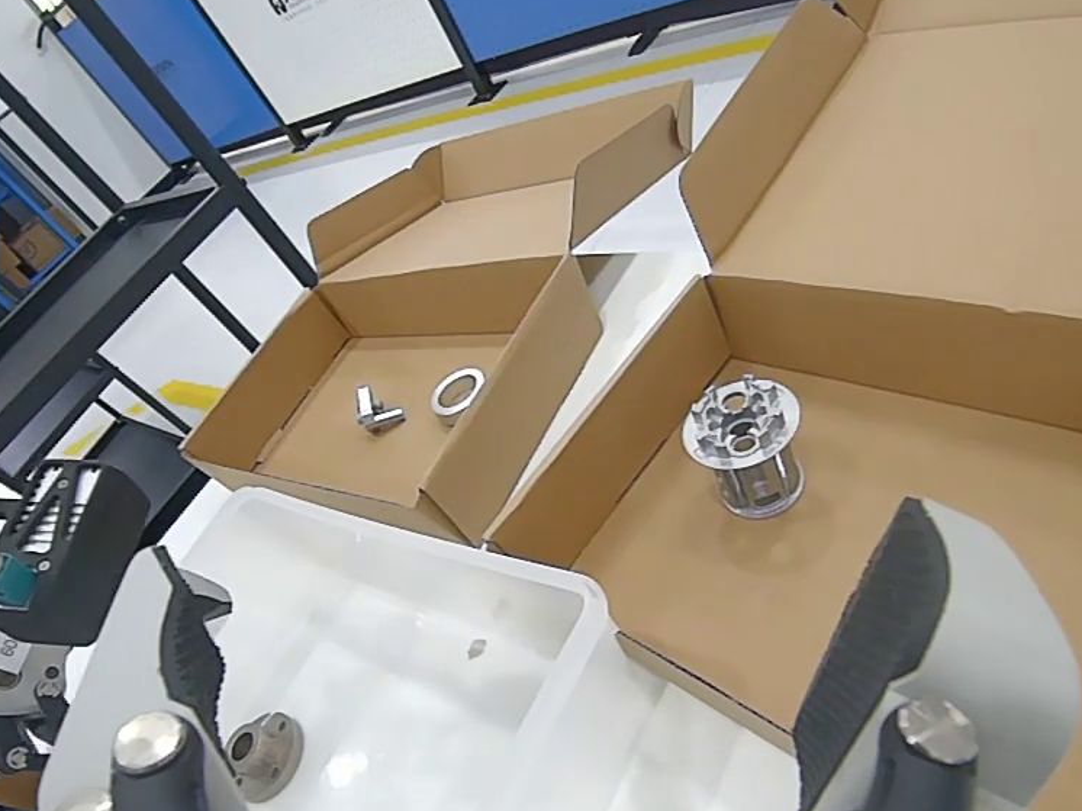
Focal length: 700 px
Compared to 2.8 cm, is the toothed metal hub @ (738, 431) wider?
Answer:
yes
